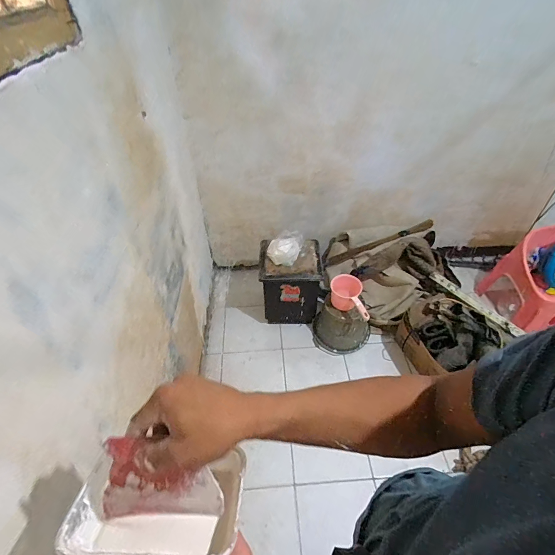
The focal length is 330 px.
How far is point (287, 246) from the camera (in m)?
1.510
